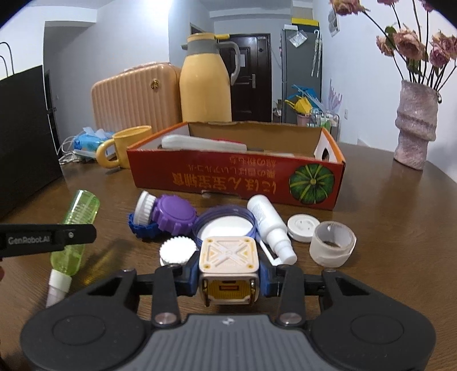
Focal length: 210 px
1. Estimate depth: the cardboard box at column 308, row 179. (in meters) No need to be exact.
0.25 meters
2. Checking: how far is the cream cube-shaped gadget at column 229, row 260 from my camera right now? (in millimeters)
118 millimeters
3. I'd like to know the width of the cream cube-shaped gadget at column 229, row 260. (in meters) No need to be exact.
0.03 meters
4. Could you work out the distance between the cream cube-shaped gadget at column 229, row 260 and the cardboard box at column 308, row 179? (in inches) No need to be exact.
7 inches
